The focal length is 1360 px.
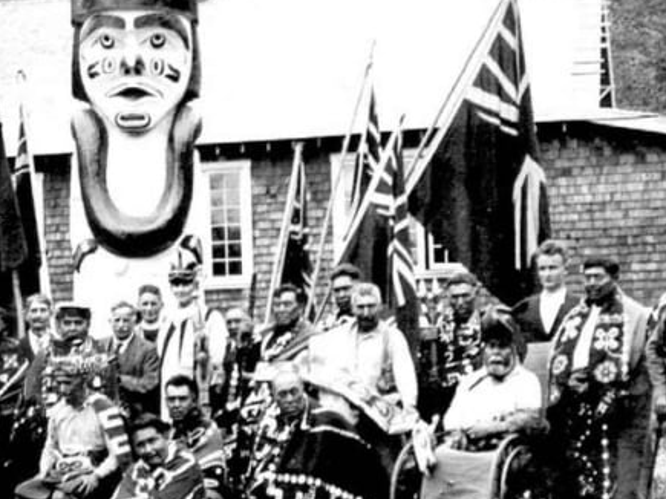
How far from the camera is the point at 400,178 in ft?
33.0

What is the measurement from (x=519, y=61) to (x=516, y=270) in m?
1.57

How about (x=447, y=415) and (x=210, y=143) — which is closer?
(x=447, y=415)

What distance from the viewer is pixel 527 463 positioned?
781 centimetres

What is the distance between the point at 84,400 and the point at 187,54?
7.78 ft

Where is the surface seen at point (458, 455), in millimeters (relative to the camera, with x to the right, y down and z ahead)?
(715, 1173, 7693)

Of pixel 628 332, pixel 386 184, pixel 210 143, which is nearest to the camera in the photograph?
pixel 628 332

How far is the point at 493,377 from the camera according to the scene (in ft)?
26.2

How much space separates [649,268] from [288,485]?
366 inches

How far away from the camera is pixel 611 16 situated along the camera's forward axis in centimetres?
3340

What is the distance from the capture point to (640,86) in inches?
1291

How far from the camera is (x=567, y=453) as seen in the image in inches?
318

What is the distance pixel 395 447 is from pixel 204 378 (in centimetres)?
161

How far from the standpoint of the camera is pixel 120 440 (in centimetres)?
817

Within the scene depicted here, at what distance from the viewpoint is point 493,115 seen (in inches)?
371

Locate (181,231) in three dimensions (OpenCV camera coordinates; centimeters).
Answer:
(-99, -11, 897)

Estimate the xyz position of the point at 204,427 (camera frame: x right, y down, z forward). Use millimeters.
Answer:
(-791, 1097, 8354)

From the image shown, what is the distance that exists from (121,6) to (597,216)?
9.11 metres

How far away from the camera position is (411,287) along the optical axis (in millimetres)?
9812

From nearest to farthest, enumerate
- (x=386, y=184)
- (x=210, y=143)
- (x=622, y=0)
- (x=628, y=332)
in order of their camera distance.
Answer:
(x=628, y=332) < (x=386, y=184) < (x=210, y=143) < (x=622, y=0)

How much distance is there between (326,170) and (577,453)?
958 centimetres

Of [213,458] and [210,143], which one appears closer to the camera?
[213,458]

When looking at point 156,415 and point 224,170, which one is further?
point 224,170
